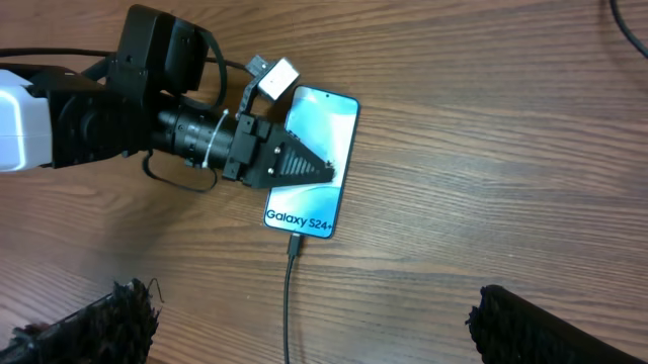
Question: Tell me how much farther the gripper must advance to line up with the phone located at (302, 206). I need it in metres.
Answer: 0.240 m.

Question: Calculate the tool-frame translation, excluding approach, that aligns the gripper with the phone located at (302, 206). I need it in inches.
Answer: Left: 0.9 in / down: 4.0 in.

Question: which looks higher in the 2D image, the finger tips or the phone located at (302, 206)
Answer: The phone located at (302, 206).

